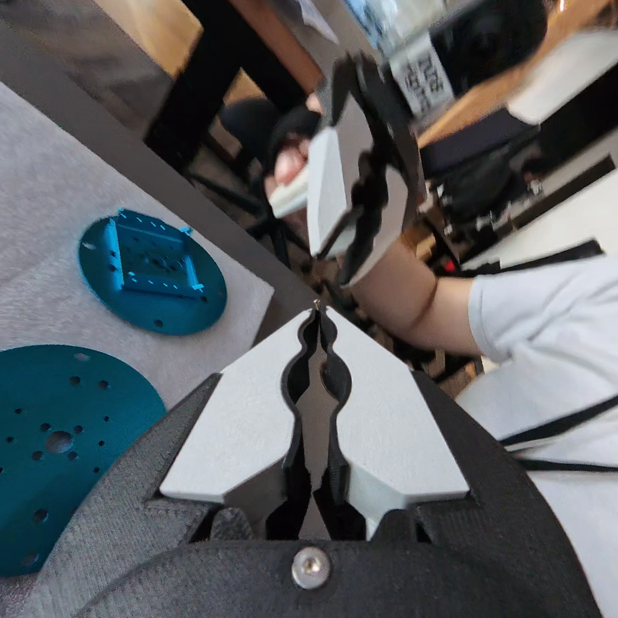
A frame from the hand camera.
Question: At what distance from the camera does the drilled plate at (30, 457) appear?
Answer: Its depth is about 112 mm.

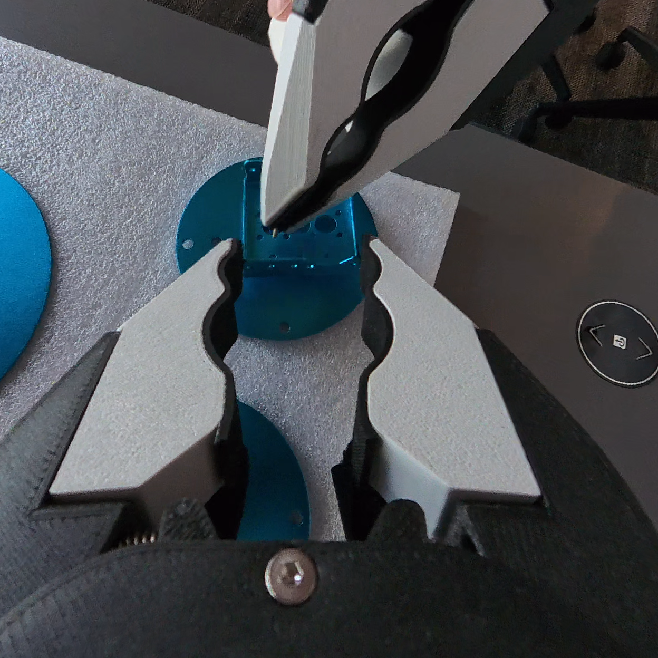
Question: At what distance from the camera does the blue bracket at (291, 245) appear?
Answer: Its depth is about 158 mm.

